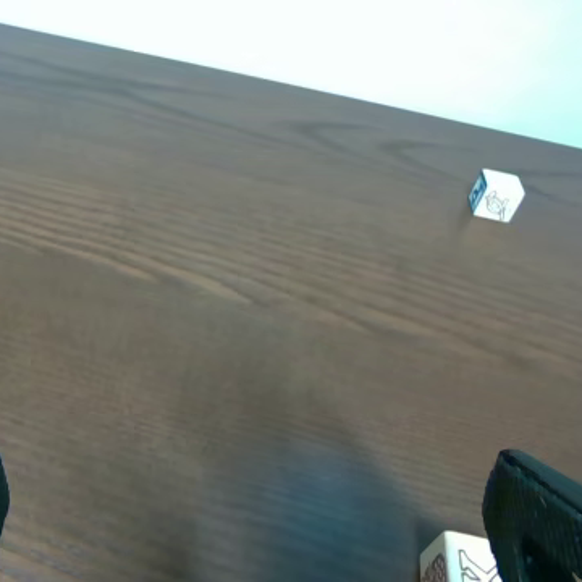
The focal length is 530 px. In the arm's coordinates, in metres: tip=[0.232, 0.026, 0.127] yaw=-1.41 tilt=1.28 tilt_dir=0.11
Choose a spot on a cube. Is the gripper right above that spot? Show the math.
Cube: at (458, 558)
Spot straight below the gripper: below the picture
Error right in the picture ≈ 0.101 m
Error up in the picture ≈ 0.029 m
Picture right, in the arm's axes = (cos(yaw), sin(yaw)) = (cos(-1.41), sin(-1.41)) = (0.160, -0.987)
Picture up, in the arm's axes = (-sin(yaw), cos(yaw)) = (0.987, 0.160)
Move = error right * picture right + error up * picture up = 0.101 * (0.160, -0.987) + 0.029 * (0.987, 0.160) = (0.045, -0.095) m
Target = tip + move = (0.232, 0.026) + (0.045, -0.095) = (0.277, -0.069) m
Length of the move = sqrt(0.045^2 + (-0.095)^2) = 0.105 m
Lined up (within 0.02 m)? 0.105 >= 0.02, so no
